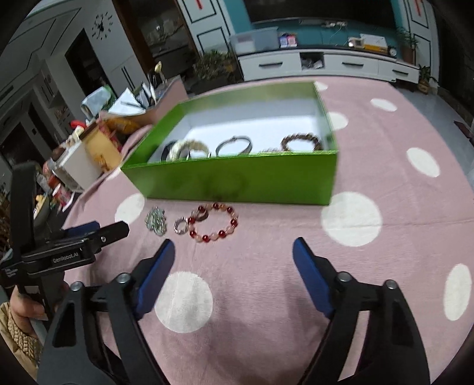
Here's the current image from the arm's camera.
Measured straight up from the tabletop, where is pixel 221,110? 33 mm
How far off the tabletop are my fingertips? 53 mm
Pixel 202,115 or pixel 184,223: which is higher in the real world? Pixel 202,115
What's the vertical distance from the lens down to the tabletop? 171 mm
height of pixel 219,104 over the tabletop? 46 mm
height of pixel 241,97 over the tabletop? 53 mm
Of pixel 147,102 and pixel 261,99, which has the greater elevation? Pixel 147,102
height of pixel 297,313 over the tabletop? 0 mm
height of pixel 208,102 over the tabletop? 54 mm
